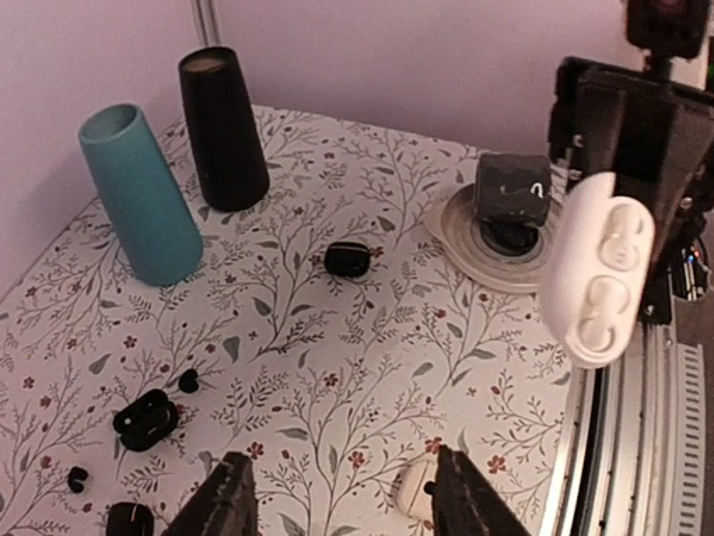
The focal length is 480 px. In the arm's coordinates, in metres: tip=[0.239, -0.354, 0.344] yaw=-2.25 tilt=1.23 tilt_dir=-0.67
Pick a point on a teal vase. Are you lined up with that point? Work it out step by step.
Teal vase: pixel (147, 210)
Going straight down, the gripper lands: below the picture
Offset right in the picture: about -0.214 m
Offset up in the picture: about 0.325 m
Picture right, in the arm's axes = (cos(yaw), sin(yaw)) = (cos(-2.25), sin(-2.25)) = (-0.628, -0.778)
Picture up, in the arm's axes = (-sin(yaw), cos(yaw)) = (0.778, -0.628)
Move = offset right * picture right + offset up * picture up = -0.214 * (-0.628, -0.778) + 0.325 * (0.778, -0.628) = (0.387, -0.038) m
Target = tip + move = (0.239, -0.354) + (0.387, -0.038) = (0.626, -0.392) m
Length of the move = sqrt(0.387^2 + (-0.038)^2) = 0.389 m
Lined up (within 0.02 m)? 0.389 >= 0.02, so no
